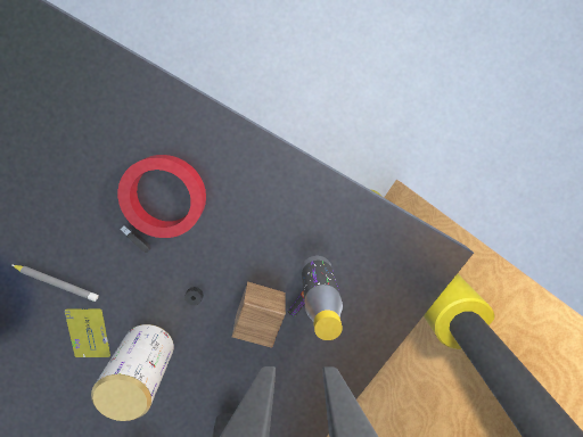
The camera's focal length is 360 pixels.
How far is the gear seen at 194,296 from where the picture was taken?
~53.2 cm.
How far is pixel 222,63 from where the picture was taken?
~99.0 cm.
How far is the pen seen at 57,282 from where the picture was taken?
~50.9 cm.
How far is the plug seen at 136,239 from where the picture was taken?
~49.0 cm.
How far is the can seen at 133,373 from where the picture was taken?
~45.2 cm.
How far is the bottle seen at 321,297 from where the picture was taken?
~41.8 cm.
